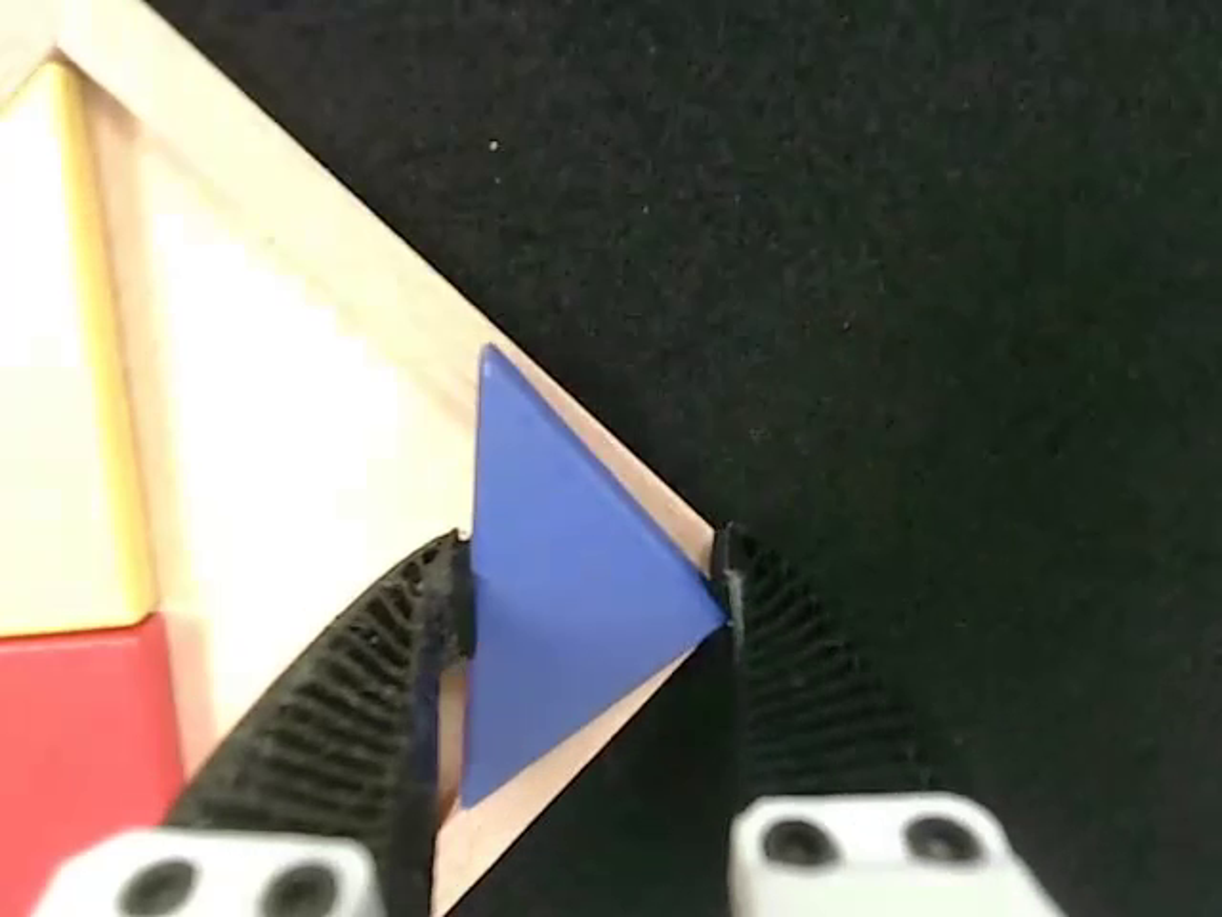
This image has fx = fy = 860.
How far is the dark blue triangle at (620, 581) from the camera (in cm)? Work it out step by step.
Real size ≈ 3.2 cm
Edge pixels: (473, 576), (705, 585)
Size in pixels = √((705 − 473)² + (585 − 576)²) = 232 px
Distance from the camera = focal length × real size ÷ size in pixels = 860 × 3.2 ÷ 232 = 11.9 cm
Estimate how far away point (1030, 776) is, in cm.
15.8
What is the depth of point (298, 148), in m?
0.109
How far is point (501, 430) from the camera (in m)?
0.114
